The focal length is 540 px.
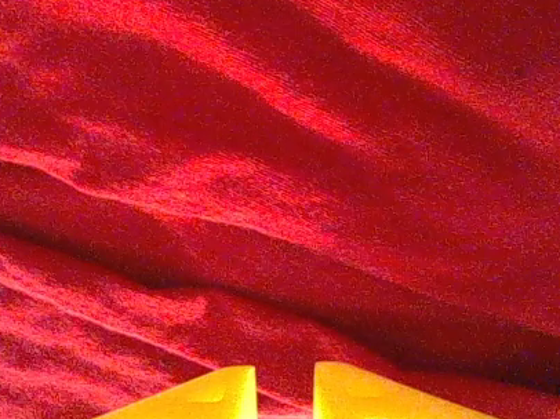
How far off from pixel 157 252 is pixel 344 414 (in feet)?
0.279

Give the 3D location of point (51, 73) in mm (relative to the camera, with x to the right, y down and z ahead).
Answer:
(-53, -32, 123)

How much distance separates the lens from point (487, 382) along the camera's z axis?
140 mm

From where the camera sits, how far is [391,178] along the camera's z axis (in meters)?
0.121

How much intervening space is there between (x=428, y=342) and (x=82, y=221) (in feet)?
0.321

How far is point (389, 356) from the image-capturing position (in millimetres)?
147

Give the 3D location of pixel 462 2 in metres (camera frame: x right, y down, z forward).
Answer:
(0.034, -0.039, 0.098)

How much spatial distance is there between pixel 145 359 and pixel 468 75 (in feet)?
0.390

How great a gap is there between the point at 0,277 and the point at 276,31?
106 mm

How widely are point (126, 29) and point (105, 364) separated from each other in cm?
10.3

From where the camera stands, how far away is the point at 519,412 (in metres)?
0.136

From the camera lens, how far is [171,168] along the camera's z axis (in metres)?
0.126

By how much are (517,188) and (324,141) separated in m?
0.044

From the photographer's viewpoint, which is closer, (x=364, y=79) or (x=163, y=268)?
(x=364, y=79)

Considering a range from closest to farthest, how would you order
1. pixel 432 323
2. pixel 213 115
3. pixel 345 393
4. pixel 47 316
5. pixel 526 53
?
pixel 345 393 → pixel 526 53 → pixel 213 115 → pixel 432 323 → pixel 47 316

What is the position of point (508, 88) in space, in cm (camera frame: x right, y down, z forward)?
(4.5, -2.4, 10.4)

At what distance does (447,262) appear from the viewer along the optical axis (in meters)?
0.129

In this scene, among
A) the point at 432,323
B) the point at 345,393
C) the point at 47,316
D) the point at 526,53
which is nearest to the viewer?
the point at 345,393

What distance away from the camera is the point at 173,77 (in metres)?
0.119

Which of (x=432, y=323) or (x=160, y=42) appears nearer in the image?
(x=160, y=42)

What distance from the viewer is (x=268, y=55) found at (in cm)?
10.9

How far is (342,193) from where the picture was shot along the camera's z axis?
12.4cm
